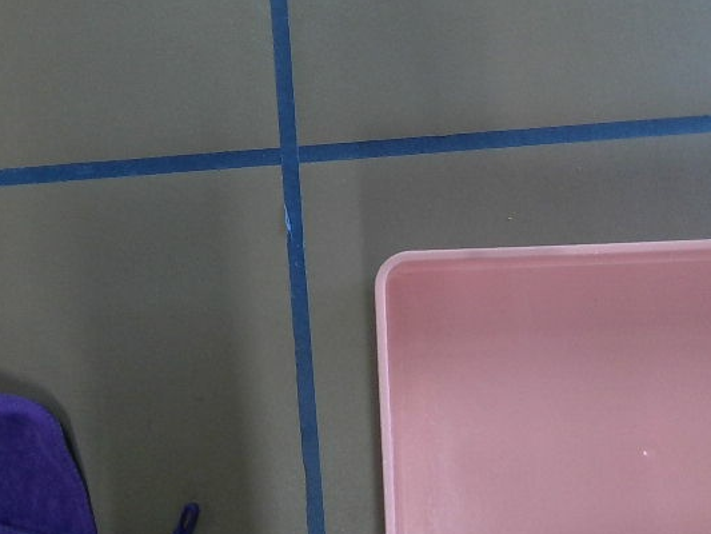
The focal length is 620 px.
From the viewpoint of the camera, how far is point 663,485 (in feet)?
1.202

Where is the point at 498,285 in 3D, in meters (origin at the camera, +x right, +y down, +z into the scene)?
(0.083, 0.010, 0.361)

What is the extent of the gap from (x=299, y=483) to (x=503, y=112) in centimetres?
24.9

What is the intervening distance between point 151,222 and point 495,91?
21.6 centimetres

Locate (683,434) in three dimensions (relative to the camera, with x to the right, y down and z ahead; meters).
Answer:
(0.191, 0.097, 0.366)

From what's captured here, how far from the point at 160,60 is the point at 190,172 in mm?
68

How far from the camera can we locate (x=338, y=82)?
0.360 m

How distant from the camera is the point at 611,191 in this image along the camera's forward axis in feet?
1.200

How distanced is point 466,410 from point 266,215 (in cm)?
16.3

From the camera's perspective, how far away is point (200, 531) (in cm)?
36.5

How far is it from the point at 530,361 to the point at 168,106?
25.8 centimetres

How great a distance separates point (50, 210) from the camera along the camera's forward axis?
1.172ft

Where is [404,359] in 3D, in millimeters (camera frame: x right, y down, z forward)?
(29, 54, 361)

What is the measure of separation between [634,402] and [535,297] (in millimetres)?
84

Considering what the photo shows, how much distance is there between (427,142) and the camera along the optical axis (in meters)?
0.362

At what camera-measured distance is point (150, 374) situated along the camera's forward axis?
1.188ft

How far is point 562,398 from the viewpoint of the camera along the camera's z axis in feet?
1.192

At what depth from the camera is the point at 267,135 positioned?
0.359 meters
